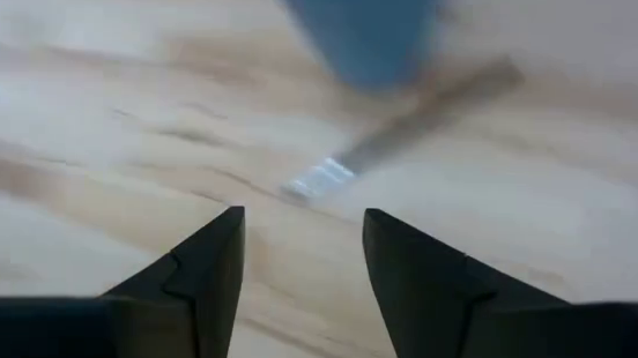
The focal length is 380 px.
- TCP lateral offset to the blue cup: Right: 1.4 inches.
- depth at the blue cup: 6.8 inches.
